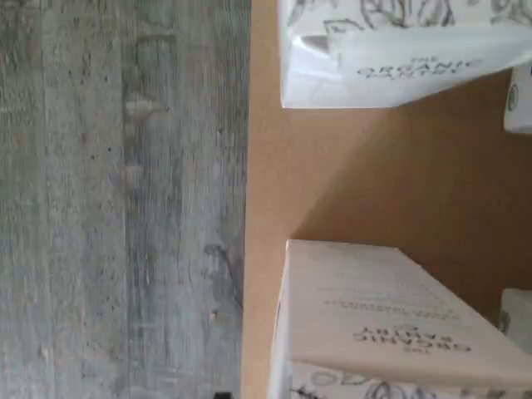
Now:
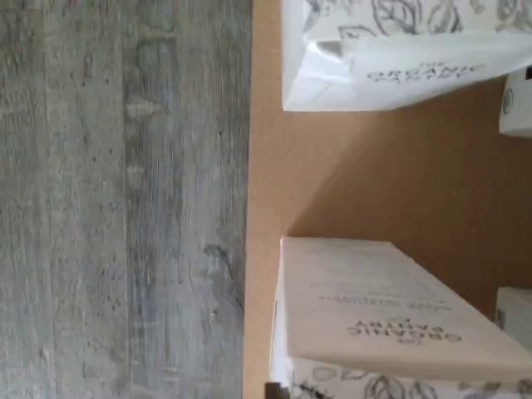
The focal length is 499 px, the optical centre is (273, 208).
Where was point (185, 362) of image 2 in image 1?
[185, 362]
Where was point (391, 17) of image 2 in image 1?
[378, 9]
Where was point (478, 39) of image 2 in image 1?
[472, 32]
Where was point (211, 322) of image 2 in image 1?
[211, 322]
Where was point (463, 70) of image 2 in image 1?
[458, 65]
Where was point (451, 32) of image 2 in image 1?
[443, 24]
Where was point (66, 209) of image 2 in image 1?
[65, 208]
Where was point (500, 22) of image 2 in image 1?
[495, 15]
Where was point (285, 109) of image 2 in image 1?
[284, 106]
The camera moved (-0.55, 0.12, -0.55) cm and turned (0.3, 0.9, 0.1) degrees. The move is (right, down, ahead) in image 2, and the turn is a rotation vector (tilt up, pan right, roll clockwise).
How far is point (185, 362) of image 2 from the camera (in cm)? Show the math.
Same point in image 1: (185, 362)
Lens distortion: small
Corrected for the turn = (185, 362) rotated by (-0.3, -0.9, -0.1) degrees = (177, 365)
Parallax in x = 177 - 185 = -8 px, too small to triangulate
Estimated depth ~ 38.7 cm
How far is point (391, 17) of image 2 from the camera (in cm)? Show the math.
Same point in image 1: (378, 9)
Lens distortion: small
Corrected for the turn = (378, 9) rotated by (-0.3, -0.9, -0.1) degrees = (369, 12)
Parallax in x = 369 - 391 = -22 px
Pixels from centre = 369 - 273 = 96 px
Depth = (focal length * move right - pixels from centre * move ahead) / parallax = (499 * (-0.55) - 96 * (-0.55)) / (-22) = (-274.45 - (-52.8)) / (-22) = -221.65 / (-22) = 10.1 cm
